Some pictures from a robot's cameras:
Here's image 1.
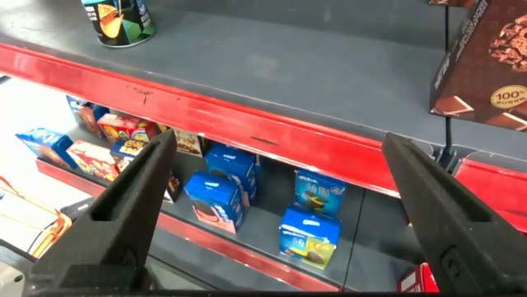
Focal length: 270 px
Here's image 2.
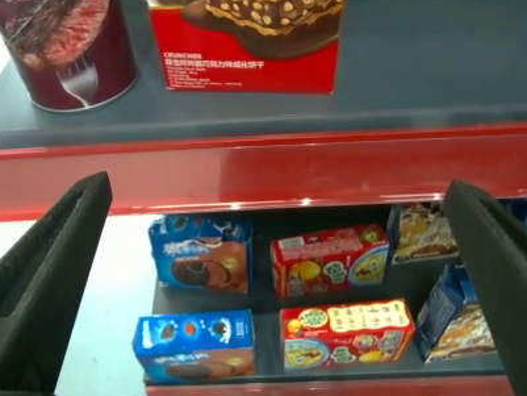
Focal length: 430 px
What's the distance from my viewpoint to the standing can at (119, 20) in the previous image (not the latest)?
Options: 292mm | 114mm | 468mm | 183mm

292mm

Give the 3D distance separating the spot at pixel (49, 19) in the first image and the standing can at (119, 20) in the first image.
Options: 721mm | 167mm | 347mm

167mm

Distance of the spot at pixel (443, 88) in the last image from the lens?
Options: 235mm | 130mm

235mm

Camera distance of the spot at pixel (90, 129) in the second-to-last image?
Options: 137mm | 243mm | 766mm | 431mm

766mm

